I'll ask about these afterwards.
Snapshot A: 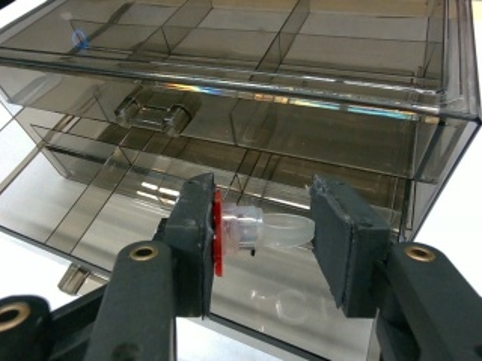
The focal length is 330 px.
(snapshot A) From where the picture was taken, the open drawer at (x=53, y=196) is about 236 mm away.
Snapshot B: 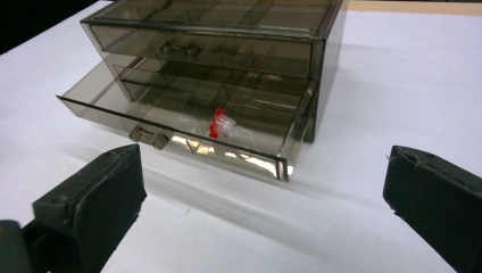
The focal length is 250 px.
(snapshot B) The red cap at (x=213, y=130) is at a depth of 195 mm.
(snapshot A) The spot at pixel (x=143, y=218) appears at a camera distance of 213 mm.
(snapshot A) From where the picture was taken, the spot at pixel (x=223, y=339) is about 162 mm away.
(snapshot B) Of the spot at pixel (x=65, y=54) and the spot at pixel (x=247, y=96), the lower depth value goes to the spot at pixel (x=247, y=96).
